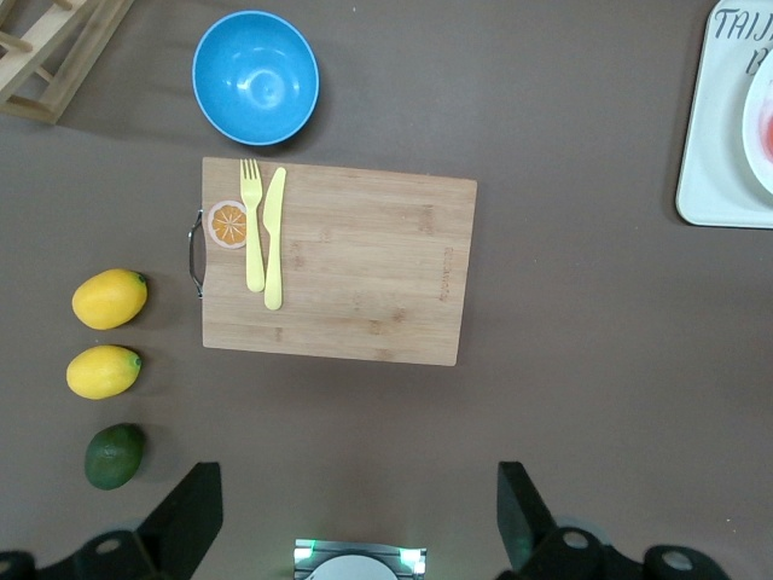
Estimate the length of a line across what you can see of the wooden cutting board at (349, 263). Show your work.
Physical size ~ 32.5 cm
Opposite edges: (205, 251), (466, 273)
Apparent size = sqrt((466 - 205)**2 + (273 - 251)**2) = 262 px
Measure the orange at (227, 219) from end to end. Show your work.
Physical size ~ 5.7 cm
Opposite edges: (227, 201), (227, 248)
Apparent size = 248 - 201 = 47 px
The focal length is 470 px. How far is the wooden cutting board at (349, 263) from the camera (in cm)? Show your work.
Distance = focal length * physical size / apparent size = 470 * 32.5 / 262 = 58.3 cm
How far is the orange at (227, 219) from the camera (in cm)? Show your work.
Distance = focal length * physical size / apparent size = 470 * 5.7 / 47 = 57.0 cm
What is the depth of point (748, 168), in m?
0.578
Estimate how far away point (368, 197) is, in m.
0.567
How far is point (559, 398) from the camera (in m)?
0.638
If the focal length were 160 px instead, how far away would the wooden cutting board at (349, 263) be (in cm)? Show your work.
Distance = focal length * physical size / apparent size = 160 * 32.5 / 262 = 19.8 cm
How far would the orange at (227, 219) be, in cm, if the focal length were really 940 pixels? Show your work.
Distance = focal length * physical size / apparent size = 940 * 5.7 / 47 = 114.0 cm
